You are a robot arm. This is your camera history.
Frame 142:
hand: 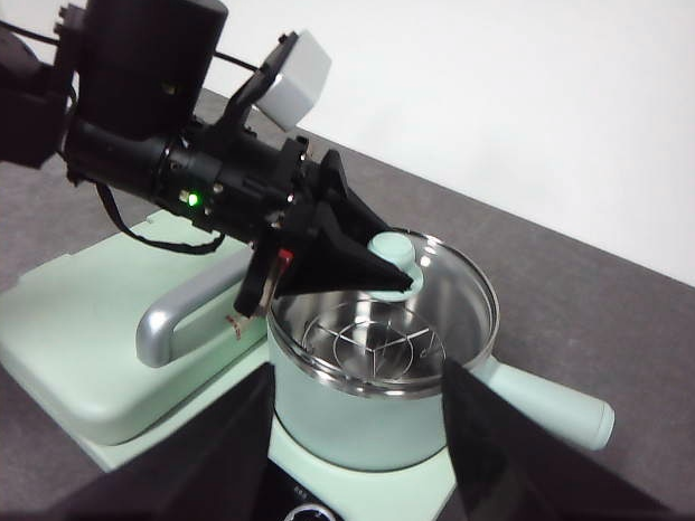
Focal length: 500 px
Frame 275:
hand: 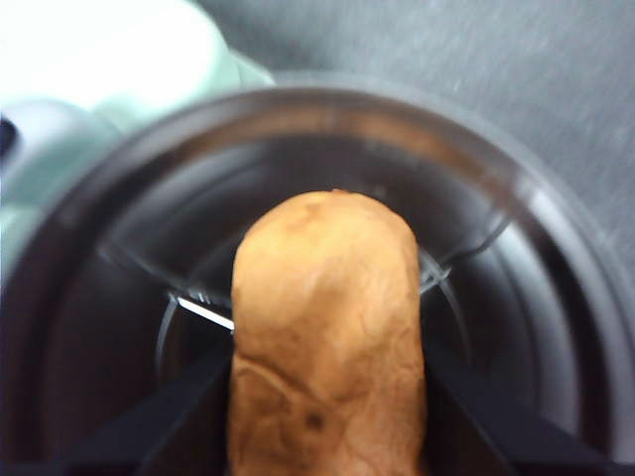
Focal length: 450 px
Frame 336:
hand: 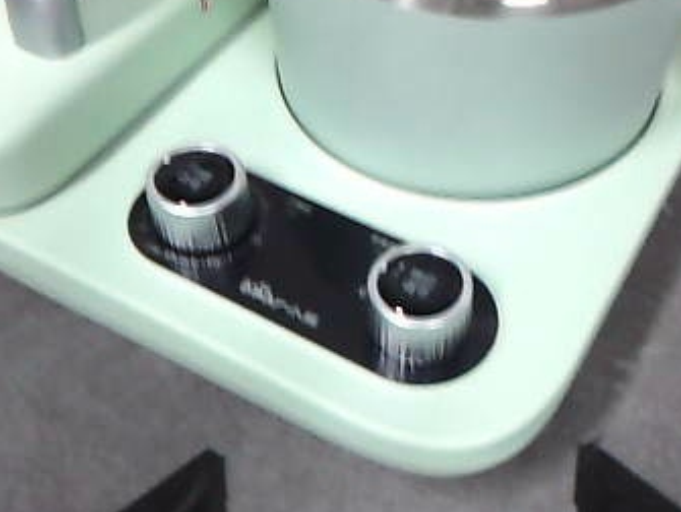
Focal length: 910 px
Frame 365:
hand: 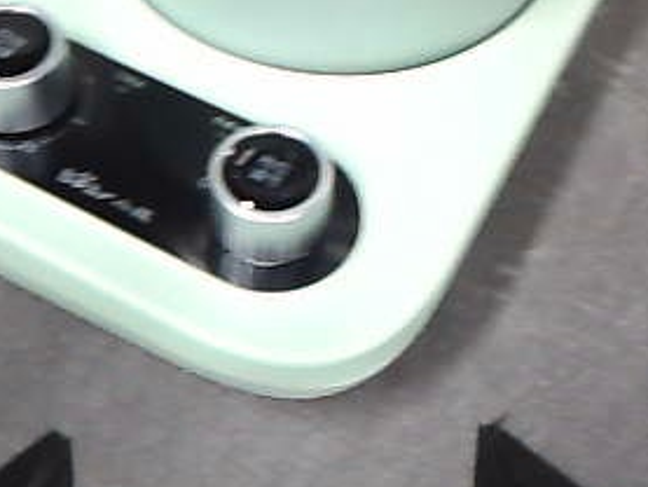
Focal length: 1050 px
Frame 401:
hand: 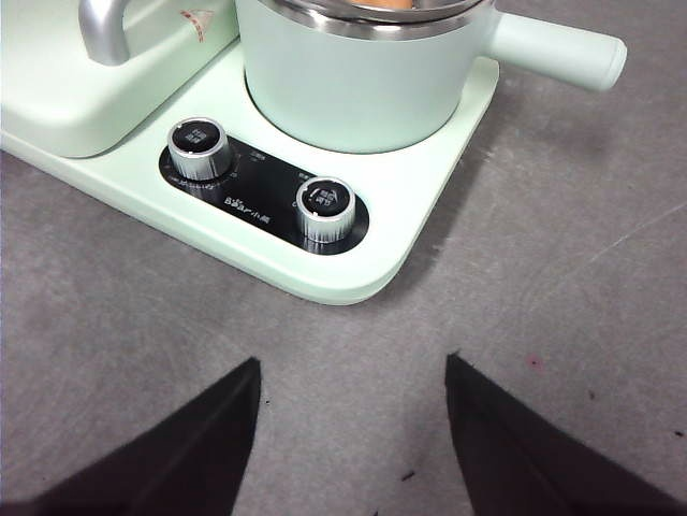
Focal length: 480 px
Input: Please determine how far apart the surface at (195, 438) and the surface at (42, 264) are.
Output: 11.4in
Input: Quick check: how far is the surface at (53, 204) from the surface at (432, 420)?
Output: 11.5in
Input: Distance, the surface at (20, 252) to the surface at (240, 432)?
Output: 11.4in
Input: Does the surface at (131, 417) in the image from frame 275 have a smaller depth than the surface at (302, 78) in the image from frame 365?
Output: Yes
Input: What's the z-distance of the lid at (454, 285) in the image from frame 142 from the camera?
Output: 14.8in
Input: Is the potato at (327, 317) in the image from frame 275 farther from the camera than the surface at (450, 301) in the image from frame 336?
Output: No
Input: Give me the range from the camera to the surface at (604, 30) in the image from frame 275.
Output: 10.5in
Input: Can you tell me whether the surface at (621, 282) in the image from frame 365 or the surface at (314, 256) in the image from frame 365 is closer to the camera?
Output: The surface at (314, 256) in the image from frame 365
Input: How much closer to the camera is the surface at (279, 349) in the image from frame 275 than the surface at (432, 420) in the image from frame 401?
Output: 7.7in
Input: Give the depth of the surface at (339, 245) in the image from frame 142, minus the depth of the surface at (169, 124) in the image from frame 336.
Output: -2.5in
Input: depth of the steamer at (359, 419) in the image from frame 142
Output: 12.1in
